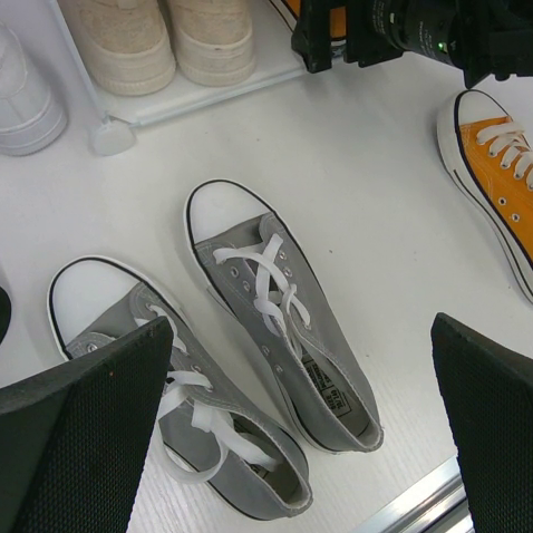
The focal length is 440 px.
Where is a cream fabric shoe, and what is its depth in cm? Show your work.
Pixel: (213, 28)
Endpoints: (175, 44), (252, 38)
Size in pixels = sqrt((252 - 175)^2 + (44 - 38)^2) = 77 px
Physical size ≈ 7.3 cm
Distance from the camera = focal length * physical size / size in pixels = 440 * 7.3 / 77 = 41.7 cm
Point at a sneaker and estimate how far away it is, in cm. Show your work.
Pixel: (248, 255)
Endpoints: (201, 185), (370, 451)
Size in pixels = sqrt((370 - 201)^2 + (451 - 185)^2) = 315 px
Physical size ≈ 24.5 cm
Distance from the camera = focal length * physical size / size in pixels = 440 * 24.5 / 315 = 34.2 cm
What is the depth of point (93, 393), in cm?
9.4
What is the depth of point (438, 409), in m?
0.376
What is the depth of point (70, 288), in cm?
32.8
